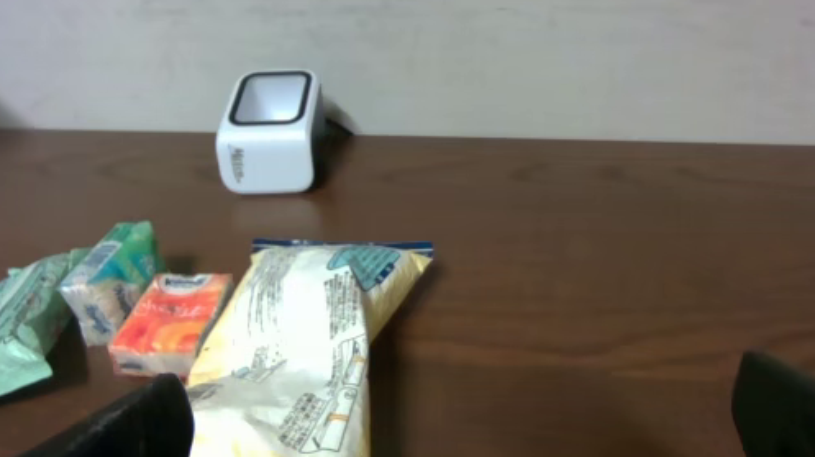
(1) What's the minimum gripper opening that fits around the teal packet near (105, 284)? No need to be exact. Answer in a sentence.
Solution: The teal packet near (105, 284) has a width of 4 centimetres.
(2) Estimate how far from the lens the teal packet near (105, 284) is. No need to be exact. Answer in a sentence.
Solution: Looking through the camera, the teal packet near (105, 284) is about 32 centimetres away.
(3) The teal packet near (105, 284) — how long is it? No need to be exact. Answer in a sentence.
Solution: In real life, the teal packet near (105, 284) is about 7 centimetres long.
